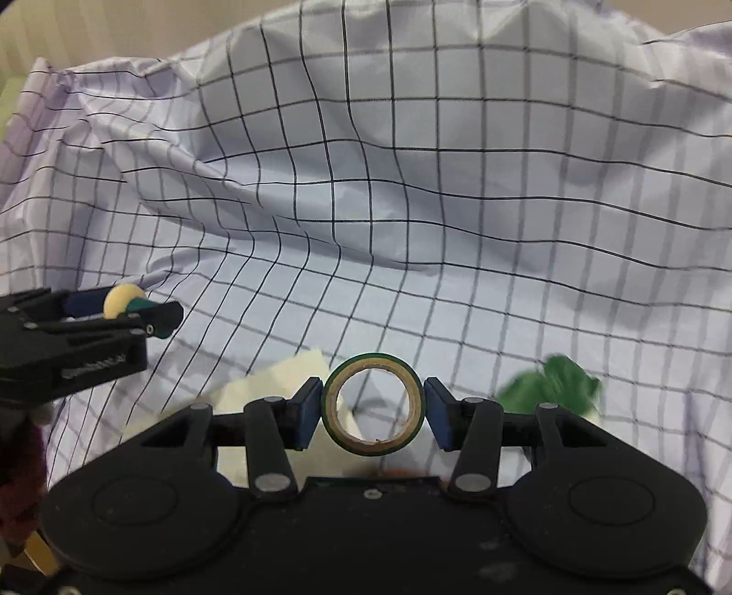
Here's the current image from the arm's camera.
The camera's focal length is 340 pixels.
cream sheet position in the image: 274,380
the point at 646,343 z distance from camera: 9.1 inches
